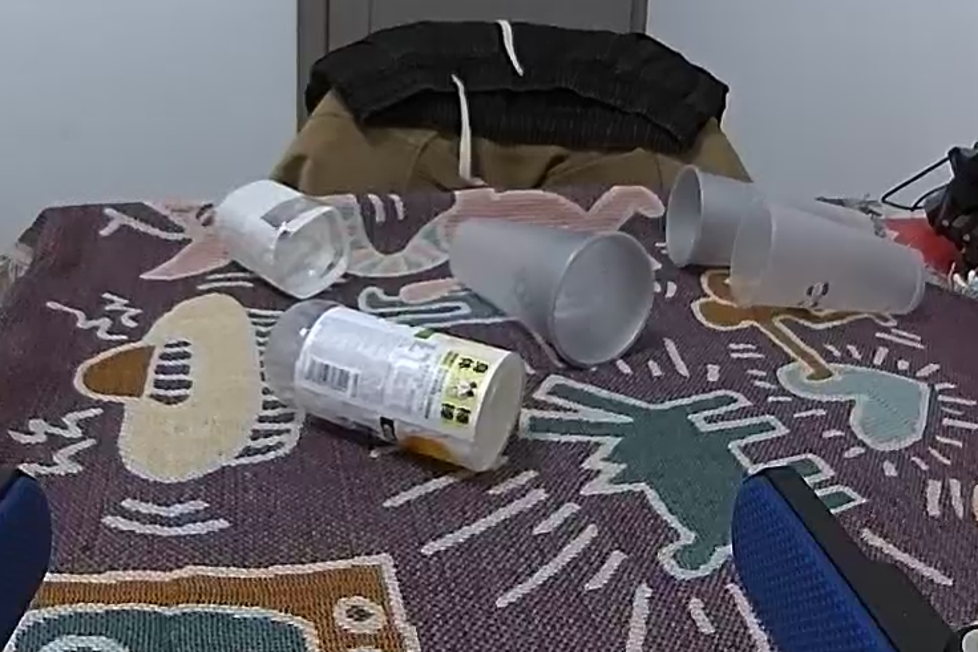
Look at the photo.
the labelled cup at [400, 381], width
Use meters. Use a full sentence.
The physical width of the labelled cup at [400, 381] comes out to 0.057m.

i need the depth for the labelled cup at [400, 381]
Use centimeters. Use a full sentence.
The labelled cup at [400, 381] appears at a camera distance of 38.7cm.

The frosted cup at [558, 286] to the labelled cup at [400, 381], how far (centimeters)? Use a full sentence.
In the real scene, the frosted cup at [558, 286] and the labelled cup at [400, 381] are separated by 13.6cm, point to point.

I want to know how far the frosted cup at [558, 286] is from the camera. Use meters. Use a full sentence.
From the viewpoint of this photo, the frosted cup at [558, 286] is 0.477m away.

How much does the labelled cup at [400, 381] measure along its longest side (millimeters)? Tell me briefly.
Physically, the labelled cup at [400, 381] is about 133mm in length.

